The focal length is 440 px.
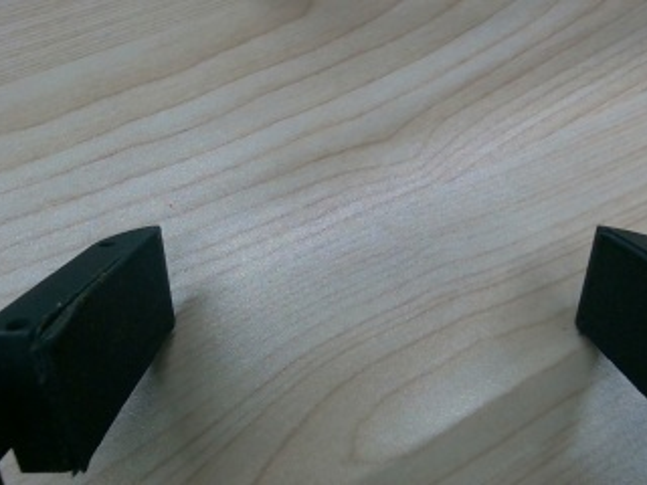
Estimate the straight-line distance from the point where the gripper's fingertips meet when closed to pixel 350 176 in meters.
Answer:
0.025

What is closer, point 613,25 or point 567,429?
point 567,429

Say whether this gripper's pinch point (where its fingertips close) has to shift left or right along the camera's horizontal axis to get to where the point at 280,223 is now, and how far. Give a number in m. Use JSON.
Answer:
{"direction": "left", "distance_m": 0.024}

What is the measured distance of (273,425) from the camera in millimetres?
84

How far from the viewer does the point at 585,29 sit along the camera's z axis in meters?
0.130

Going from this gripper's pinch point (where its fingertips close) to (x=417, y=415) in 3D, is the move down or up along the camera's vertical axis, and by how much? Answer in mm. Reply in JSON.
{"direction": "down", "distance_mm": 26}

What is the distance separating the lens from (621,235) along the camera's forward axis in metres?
0.077

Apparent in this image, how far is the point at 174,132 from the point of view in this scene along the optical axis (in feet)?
0.373

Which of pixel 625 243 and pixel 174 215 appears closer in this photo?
pixel 625 243

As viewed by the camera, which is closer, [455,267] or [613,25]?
[455,267]

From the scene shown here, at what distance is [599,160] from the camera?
0.109m

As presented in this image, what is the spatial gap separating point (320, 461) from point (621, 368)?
5.8 cm

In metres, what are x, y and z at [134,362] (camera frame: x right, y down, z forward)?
(-0.030, 0.019, 0.071)

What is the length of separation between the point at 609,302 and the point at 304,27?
10.8 cm

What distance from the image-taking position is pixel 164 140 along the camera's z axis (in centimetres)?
11.3

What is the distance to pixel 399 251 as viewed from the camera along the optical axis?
9.9 cm

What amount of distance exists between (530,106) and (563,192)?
0.091ft

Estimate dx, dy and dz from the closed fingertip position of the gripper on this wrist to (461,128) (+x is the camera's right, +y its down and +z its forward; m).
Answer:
(0.022, -0.038, 0.001)

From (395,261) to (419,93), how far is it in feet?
0.166

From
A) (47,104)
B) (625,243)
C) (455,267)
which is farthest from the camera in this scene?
(47,104)

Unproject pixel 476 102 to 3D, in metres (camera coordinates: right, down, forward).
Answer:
(0.042, -0.038, 0.118)

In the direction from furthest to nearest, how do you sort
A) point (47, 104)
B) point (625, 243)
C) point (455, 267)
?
point (47, 104) > point (455, 267) > point (625, 243)

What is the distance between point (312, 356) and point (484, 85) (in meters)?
0.087

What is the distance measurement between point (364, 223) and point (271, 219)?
0.071ft

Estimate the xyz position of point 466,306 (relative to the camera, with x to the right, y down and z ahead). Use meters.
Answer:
(0.031, 0.014, 0.093)

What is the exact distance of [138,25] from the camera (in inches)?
5.14

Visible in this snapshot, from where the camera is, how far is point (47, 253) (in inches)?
3.91
